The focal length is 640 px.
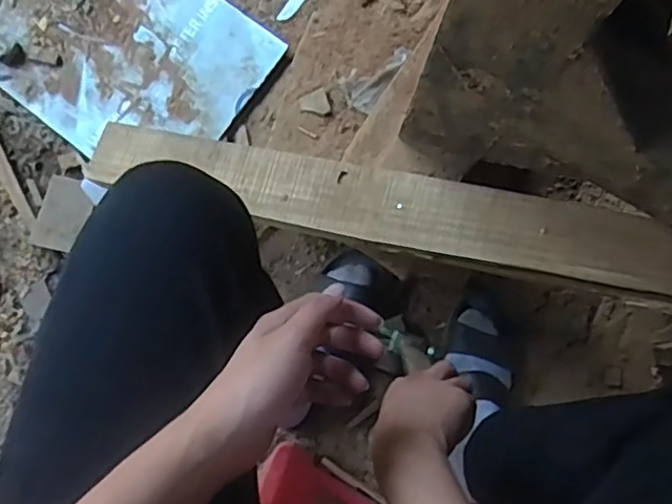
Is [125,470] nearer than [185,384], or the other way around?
[125,470]

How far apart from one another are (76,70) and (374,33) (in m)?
0.483

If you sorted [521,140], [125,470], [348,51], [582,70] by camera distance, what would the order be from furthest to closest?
[348,51], [521,140], [582,70], [125,470]

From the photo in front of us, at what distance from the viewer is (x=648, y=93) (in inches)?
20.94

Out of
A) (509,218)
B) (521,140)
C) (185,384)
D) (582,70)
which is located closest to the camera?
(185,384)

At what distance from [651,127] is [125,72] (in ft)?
2.670

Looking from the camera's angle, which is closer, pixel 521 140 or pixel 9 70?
pixel 521 140

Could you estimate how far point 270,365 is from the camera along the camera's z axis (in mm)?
385

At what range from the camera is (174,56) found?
1.049 meters

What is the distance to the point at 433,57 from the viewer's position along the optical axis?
579 millimetres

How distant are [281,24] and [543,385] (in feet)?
2.288

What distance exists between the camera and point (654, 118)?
1.741 feet

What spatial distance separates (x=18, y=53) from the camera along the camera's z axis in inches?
41.19

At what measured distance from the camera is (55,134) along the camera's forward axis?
40.71 inches

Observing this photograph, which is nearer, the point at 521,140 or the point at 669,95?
the point at 669,95

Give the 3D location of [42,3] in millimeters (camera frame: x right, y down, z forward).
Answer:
(-479, -406, 1068)

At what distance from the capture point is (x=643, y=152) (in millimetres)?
548

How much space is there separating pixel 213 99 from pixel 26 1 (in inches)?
13.96

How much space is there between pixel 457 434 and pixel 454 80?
32.8 cm

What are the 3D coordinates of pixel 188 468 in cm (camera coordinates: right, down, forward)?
(-8.0, 11.8, 35.4)

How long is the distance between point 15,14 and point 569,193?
3.028ft

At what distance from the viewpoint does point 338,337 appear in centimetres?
47.3

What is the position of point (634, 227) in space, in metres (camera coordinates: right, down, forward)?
(0.322, -0.027, 0.683)
